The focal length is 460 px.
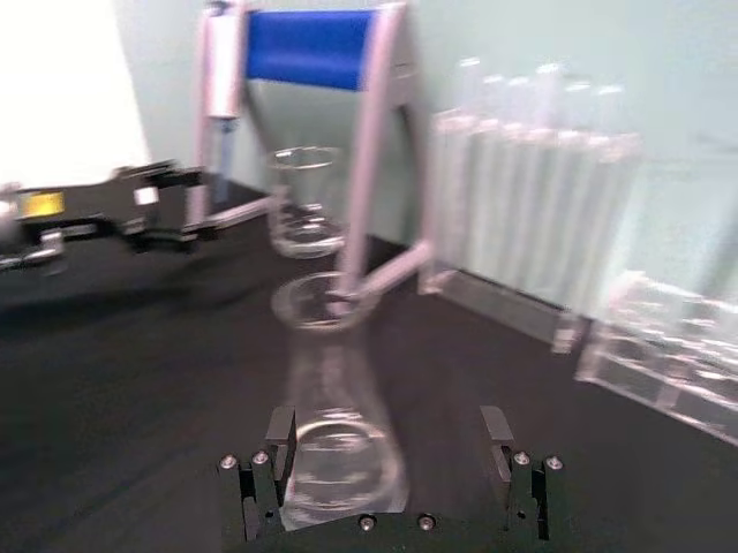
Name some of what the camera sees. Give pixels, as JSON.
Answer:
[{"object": "flask", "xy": [336, 416]}]

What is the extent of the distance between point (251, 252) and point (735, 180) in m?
0.486

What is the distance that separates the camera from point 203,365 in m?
0.394

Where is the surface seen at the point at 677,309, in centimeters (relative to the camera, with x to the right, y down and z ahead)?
(26.4, 2.7, 38.1)

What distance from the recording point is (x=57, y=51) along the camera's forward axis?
86.9 cm

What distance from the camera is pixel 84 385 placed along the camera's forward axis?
374 mm

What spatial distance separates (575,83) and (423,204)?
0.189 meters

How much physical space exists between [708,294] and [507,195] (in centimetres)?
19.0

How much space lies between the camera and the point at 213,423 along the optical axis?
0.338 metres

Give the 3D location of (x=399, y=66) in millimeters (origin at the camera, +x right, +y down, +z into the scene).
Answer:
(29, -183, 393)

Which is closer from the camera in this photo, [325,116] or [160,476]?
[160,476]

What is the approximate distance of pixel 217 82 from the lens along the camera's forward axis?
1.652 ft

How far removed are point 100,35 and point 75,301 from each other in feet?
2.313

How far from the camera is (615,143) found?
32.9cm

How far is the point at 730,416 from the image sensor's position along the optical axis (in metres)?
0.336

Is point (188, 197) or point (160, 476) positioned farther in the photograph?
point (188, 197)

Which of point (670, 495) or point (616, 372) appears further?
point (616, 372)

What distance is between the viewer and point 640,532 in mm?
269
